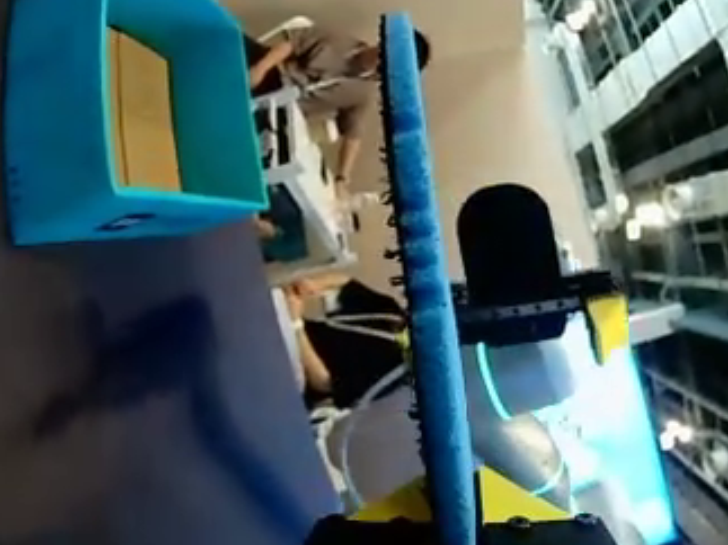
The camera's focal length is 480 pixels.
[request] Which is closest to the camera between point (406,440) and point (458,64)?
[reply] Point (406,440) is in front.
[request] What is the depth separation between point (368,449) and point (596,88), the farther of the two, in feet?
[reply] Estimated 13.1 ft.
[request] Compared to point (84,226), how much farther from the lens is point (544,19), in feet?
[reply] by 19.7 ft
[request] I want to know how far point (724,183) is from the camera. [feet]
[reply] That's 13.2 ft.
[request] Report the point-to-point distance between point (406,440) and point (84,226). [feet]
[reply] Roughly 6.2 ft.
[request] How far is point (458,64) located from point (544,19), in feet?
[reply] My estimate is 17.5 ft.
